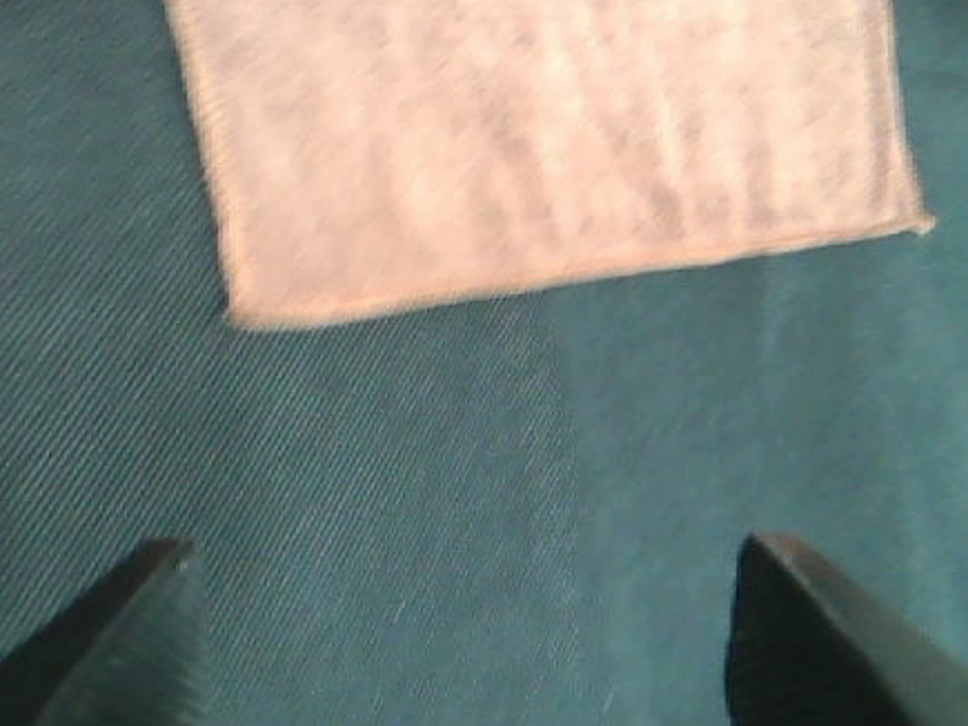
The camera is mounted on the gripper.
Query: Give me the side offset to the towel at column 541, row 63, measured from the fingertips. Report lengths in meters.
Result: 0.027 m to the right, approximately.
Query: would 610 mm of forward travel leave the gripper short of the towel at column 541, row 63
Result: no
